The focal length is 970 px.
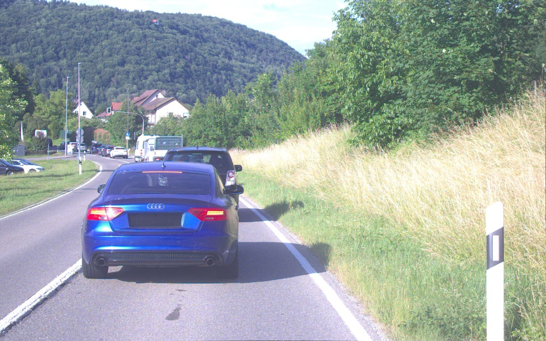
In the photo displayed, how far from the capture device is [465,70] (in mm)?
28632

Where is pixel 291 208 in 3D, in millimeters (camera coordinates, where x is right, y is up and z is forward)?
(482, -964, 23059)

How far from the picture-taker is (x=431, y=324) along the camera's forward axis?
7.73 m

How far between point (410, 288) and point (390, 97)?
26101 millimetres

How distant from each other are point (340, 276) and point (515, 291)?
11.8ft

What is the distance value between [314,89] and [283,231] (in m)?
47.4

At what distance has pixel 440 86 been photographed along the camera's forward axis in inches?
1106

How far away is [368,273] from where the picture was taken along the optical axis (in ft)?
36.7

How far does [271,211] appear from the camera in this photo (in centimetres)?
2454

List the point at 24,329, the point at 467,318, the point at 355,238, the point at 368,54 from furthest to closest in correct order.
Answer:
the point at 368,54, the point at 355,238, the point at 24,329, the point at 467,318

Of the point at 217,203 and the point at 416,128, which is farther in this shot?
the point at 416,128

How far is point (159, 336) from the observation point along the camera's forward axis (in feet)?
26.5

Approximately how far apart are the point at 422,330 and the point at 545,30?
22.0m

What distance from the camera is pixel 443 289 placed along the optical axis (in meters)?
9.19

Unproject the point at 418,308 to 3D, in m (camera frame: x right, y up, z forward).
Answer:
(1.28, -1.22, 8.47)

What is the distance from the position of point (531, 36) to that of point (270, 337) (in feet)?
69.7

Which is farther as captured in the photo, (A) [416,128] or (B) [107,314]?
(A) [416,128]

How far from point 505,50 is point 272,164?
2213 centimetres

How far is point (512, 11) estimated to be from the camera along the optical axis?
1072 inches

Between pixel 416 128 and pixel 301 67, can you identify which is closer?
pixel 416 128

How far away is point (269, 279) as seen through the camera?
1165 cm

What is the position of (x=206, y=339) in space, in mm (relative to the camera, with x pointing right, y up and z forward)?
(-523, -1375, 7822)

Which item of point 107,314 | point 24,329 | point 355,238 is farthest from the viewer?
point 355,238
